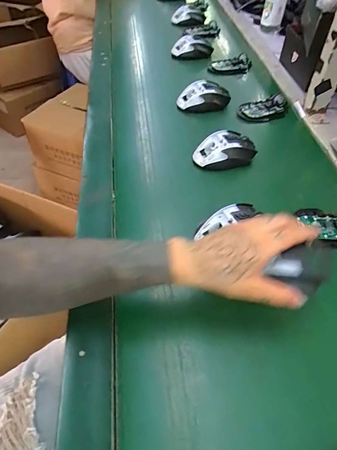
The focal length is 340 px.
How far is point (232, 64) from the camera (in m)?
0.87
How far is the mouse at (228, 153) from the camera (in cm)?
60.3
